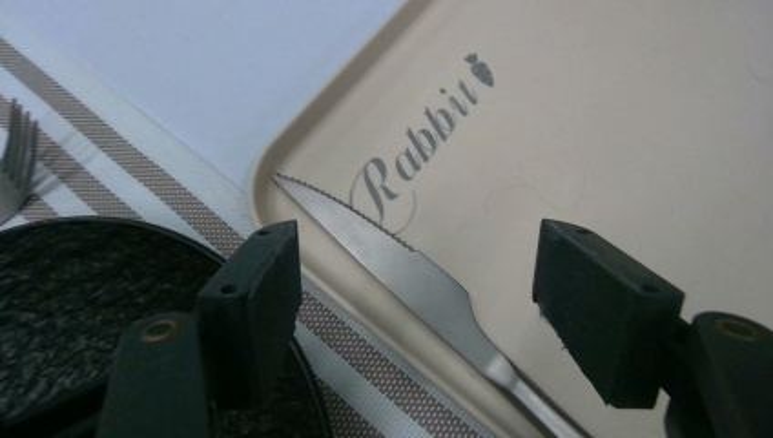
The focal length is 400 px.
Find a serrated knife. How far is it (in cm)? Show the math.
Position in the image: (425, 287)
Edge pixels: (420, 315), (453, 279)
Size in the image = √((453 - 420)² + (315 - 279)²) = 49 px
True size ≈ 2.0 cm
Depth = focal length × true size / size in the image = 400 × 2.0 / 49 = 16.3 cm
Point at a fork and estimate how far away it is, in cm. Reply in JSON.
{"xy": [17, 161], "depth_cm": 18.8}
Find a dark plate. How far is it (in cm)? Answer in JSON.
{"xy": [97, 272], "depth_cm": 15.8}
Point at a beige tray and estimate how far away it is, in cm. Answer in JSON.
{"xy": [613, 137], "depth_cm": 17.9}
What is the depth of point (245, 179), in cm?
18.5
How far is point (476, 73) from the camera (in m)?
0.19
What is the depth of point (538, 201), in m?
0.17
